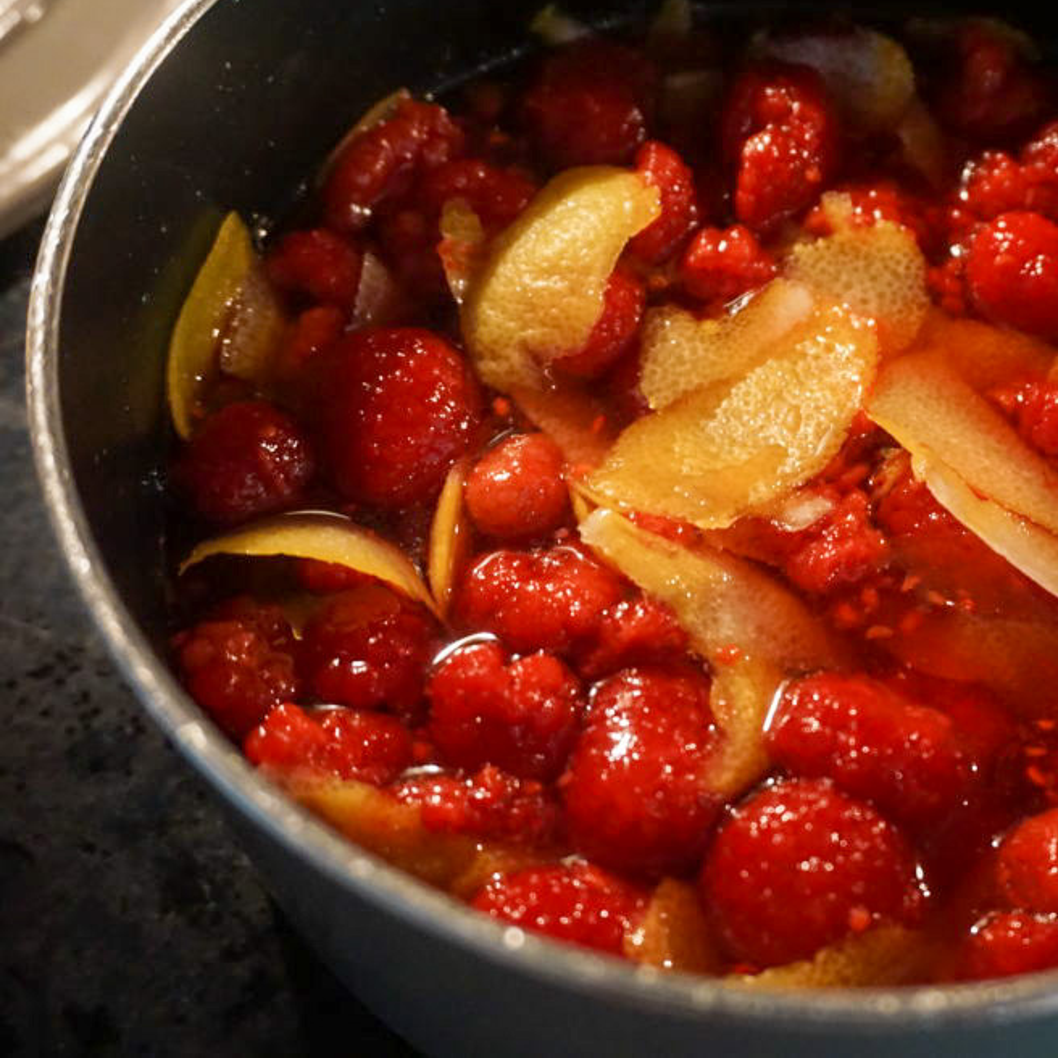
the raspberry at (805, 873) distance from lens: 25 cm
the raspberry at (805, 873) measured width: 2 cm
